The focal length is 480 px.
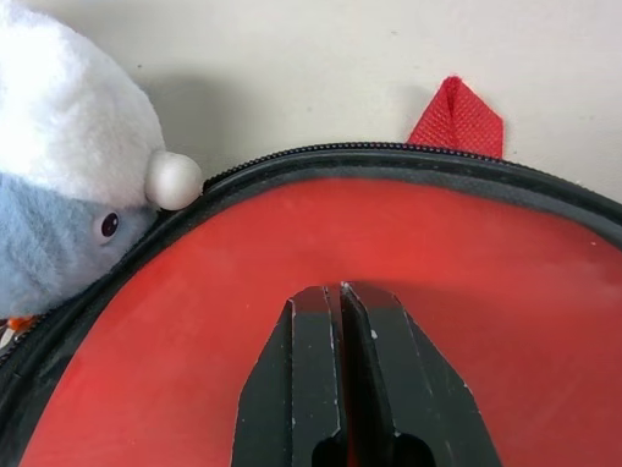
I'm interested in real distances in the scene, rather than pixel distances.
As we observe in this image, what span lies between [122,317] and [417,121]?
0.315 feet

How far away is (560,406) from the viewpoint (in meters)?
0.093

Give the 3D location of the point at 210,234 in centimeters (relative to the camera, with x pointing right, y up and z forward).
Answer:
(-2.5, 0.0, 12.0)

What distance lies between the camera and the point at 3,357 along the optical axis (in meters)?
0.109

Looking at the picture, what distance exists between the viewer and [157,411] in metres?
0.103

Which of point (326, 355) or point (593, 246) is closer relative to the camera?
point (326, 355)

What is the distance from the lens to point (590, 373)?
96 mm

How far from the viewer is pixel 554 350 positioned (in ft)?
0.323

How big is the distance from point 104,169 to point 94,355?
0.043 meters

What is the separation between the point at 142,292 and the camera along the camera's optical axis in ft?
0.375

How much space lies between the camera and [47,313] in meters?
0.112

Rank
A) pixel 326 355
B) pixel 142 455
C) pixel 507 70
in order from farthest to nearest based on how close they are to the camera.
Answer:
1. pixel 507 70
2. pixel 142 455
3. pixel 326 355

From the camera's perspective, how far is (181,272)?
0.116 metres

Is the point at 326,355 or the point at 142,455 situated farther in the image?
the point at 142,455

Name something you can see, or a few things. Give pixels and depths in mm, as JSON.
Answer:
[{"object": "table tennis paddle", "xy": [405, 278], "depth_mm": 110}]

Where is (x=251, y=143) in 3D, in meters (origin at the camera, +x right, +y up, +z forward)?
(-0.018, 0.028, 0.148)

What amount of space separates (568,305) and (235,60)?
4.87 inches

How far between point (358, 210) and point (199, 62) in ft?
0.283
